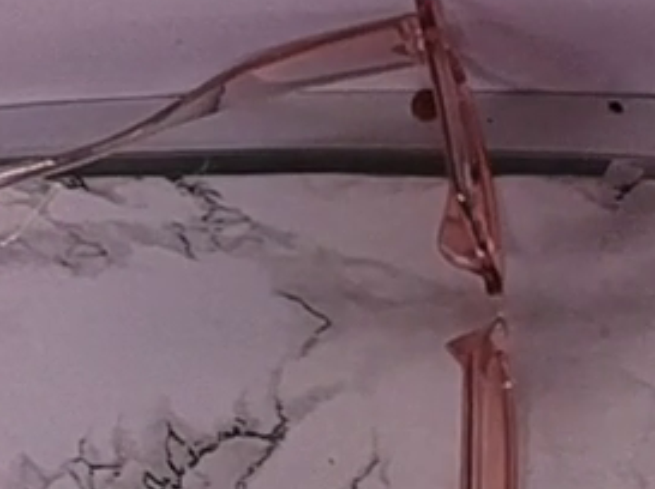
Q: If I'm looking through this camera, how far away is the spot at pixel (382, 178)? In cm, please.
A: Looks like 21.7 centimeters.
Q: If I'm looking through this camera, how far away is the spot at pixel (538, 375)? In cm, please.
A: Looks like 19.0 centimeters.
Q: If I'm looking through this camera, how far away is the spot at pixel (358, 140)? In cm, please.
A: Looks like 22.5 centimeters.
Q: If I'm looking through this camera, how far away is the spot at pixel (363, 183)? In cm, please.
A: Looks like 21.7 centimeters.
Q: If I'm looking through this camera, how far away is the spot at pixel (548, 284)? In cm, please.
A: Looks like 19.8 centimeters.
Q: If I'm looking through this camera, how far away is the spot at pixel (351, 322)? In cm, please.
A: Looks like 20.3 centimeters.
